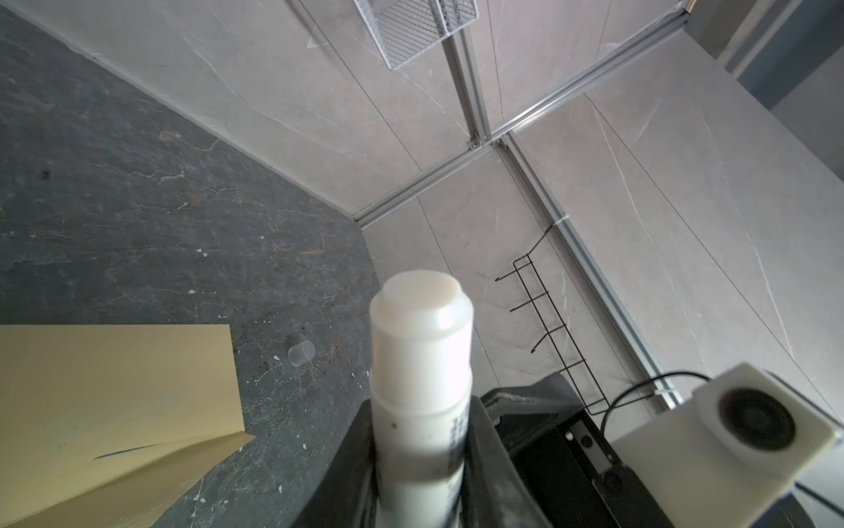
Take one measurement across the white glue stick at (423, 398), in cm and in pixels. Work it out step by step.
True size ~ 2.3 cm
Edges: (370, 398), (470, 398)
Apparent size = 470 - 370 = 100 px
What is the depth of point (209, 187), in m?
0.406
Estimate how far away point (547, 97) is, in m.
0.772
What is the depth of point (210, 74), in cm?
42.4
